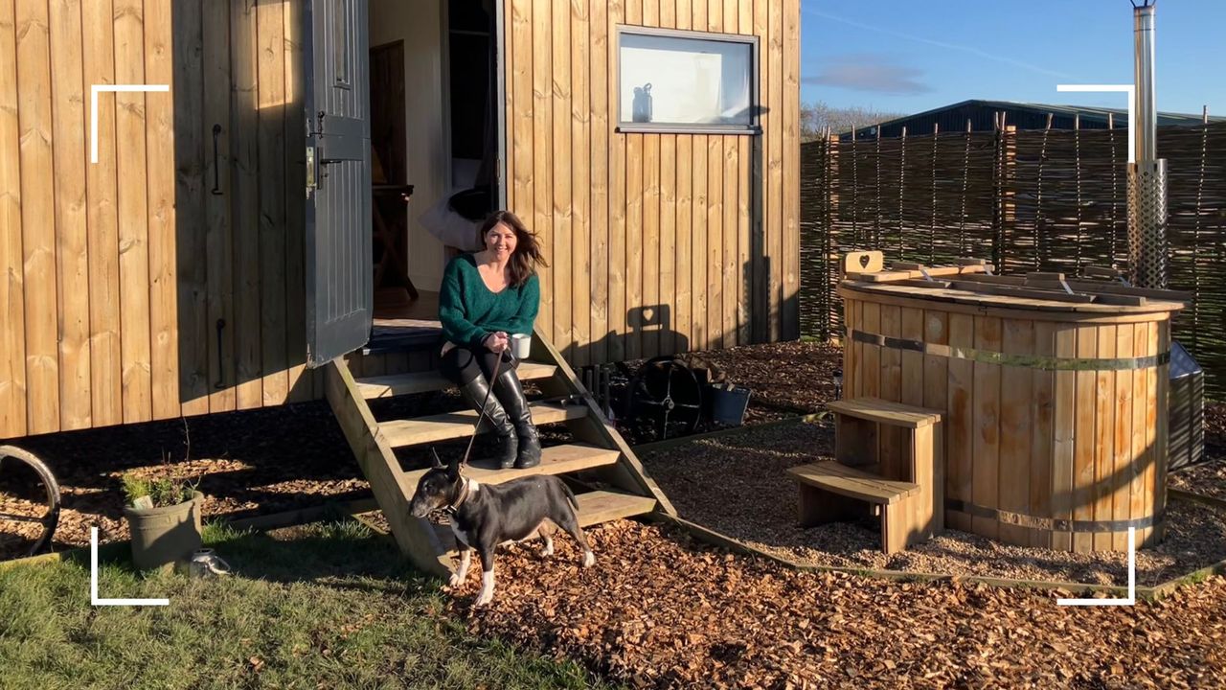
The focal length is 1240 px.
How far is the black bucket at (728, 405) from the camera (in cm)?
900.0
